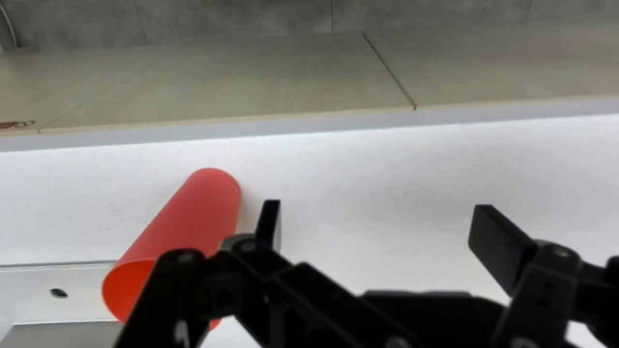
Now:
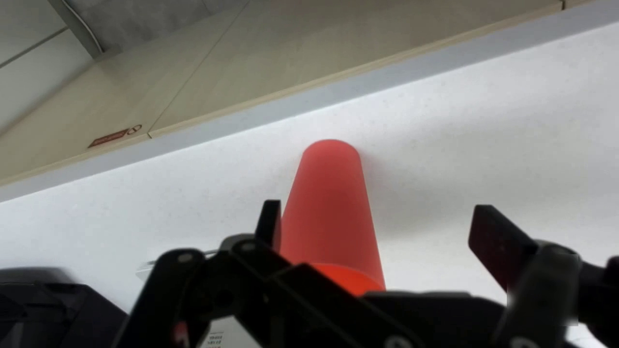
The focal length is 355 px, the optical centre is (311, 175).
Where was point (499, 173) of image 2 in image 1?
[353, 226]
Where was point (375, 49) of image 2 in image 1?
[276, 106]
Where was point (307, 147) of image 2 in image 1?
[194, 172]
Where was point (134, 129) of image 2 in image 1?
[25, 124]
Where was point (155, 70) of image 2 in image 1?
[70, 77]
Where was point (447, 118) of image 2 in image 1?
[315, 171]
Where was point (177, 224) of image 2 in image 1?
[42, 227]
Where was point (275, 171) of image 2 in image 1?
[160, 188]
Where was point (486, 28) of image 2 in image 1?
[361, 110]
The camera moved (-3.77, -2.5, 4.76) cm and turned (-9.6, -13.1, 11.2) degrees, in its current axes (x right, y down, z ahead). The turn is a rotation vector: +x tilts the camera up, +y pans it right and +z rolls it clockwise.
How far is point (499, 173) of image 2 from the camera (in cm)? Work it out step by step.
In image 1: (353, 226)
Lens distortion: small
Without the rotation = (353, 226) rotated by (9.6, 13.1, -11.2) degrees = (442, 150)
Shift in x = 442 - 499 = -57 px
Pixels from centre = 442 - 311 = 131 px
Depth = (focal length * move right - pixels from centre * move ahead) / shift = (355 * (-3.77) - 131 * 4.76) / (-57) = (-1338.35 - 623.56) / (-57) = -1961.91 / (-57) = 34.4 cm
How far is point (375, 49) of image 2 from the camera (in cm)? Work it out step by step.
In image 1: (276, 106)
Lens distortion: small
Without the rotation = (276, 106) rotated by (9.6, 13.1, -11.2) degrees = (338, 42)
Shift in x = 338 - 375 = -37 px
Pixels from centre = 338 - 311 = 27 px
Depth = (focal length * move right - pixels from centre * move ahead) / shift = (355 * (-3.77) - 27 * 4.76) / (-37) = (-1338.35 - 128.52) / (-37) = -1466.87 / (-37) = 39.6 cm
